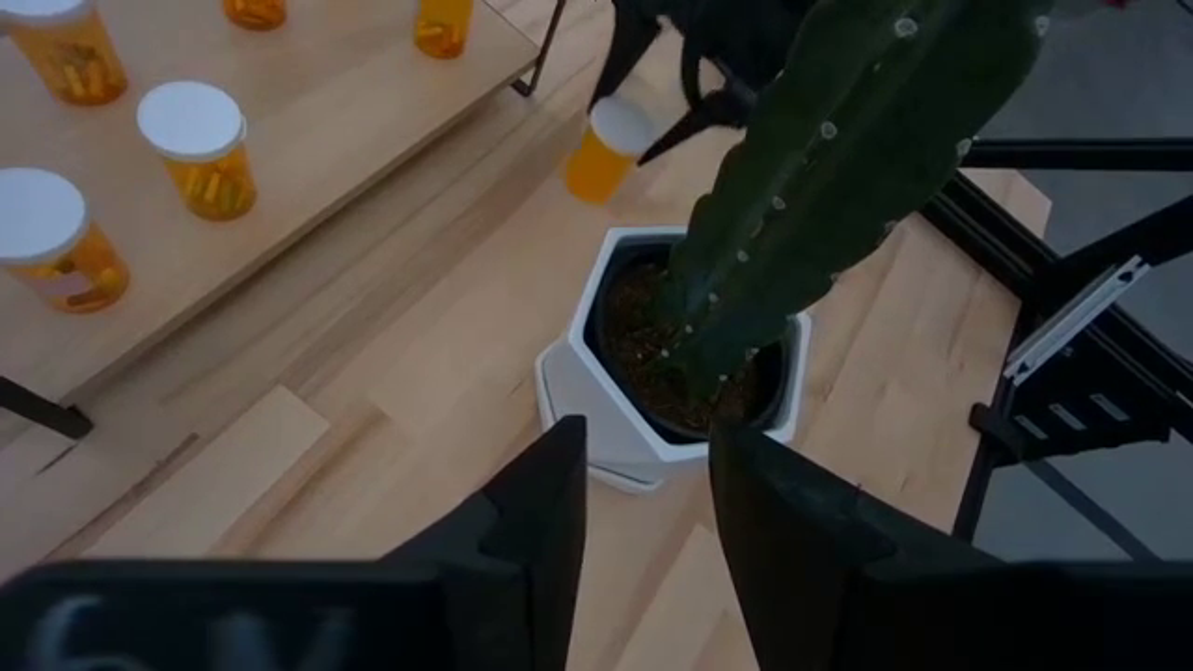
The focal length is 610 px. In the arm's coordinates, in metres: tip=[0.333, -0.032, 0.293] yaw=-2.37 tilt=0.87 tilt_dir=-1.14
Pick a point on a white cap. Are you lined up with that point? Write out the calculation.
White cap: at (43, 205)
Where the gripper would land if lowered vertically: (436, 576)
Offset right in the image: about -0.201 m
Offset up in the image: about 0.137 m
Image right, in the arm's axes = (cos(yaw), sin(yaw)) = (cos(-2.37), sin(-2.37)) = (-0.717, -0.697)
Image up, in the arm's axes = (-sin(yaw), cos(yaw)) = (0.697, -0.717)
Move = offset right * image right + offset up * image up = -0.201 * (-0.717, -0.697) + 0.137 * (0.697, -0.717) = (0.240, 0.042) m
Goal = tip + move = (0.333, -0.032) + (0.240, 0.042) = (0.573, 0.010) m
Distance to move = sqrt(0.240^2 + 0.042^2) = 0.244 m
Lined up (within 0.02 m)? 0.244 >= 0.02, so no
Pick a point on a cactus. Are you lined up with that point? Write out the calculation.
Cactus: at (905, 71)
Where the gripper would land if lowered vertically: (436, 576)
Offset right in the image: about 0.067 m
Offset up in the image: about 0.103 m
Image right, in the arm's axes = (cos(yaw), sin(yaw)) = (cos(-2.37), sin(-2.37)) = (-0.717, -0.697)
Image up, in the arm's axes = (-sin(yaw), cos(yaw)) = (0.697, -0.717)
Move = offset right * image right + offset up * image up = 0.067 * (-0.717, -0.697) + 0.103 * (0.697, -0.717) = (0.024, -0.121) m
Goal = tip + move = (0.333, -0.032) + (0.024, -0.121) = (0.357, -0.153) m
Distance to move = sqrt(0.024^2 + (-0.121)^2) = 0.123 m
Lined up (within 0.02 m)? 0.123 >= 0.02, so no
